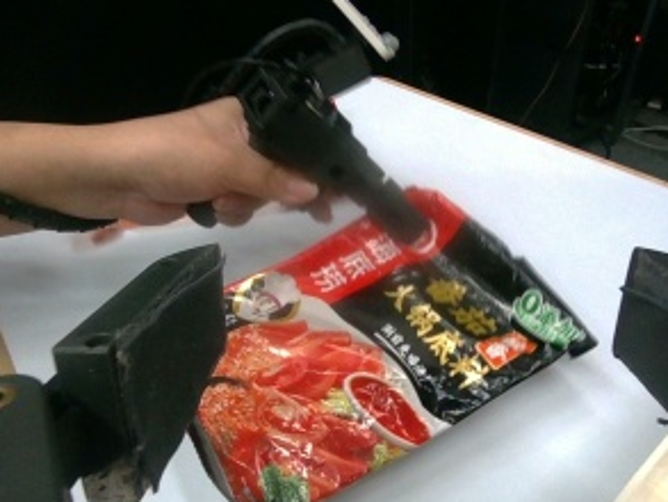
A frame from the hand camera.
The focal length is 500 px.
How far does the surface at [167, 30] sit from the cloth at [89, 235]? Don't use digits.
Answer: no cloth in view
Find the packet and give the pixel.
Answer: [368, 363]
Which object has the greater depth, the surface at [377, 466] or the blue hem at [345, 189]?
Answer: not visible
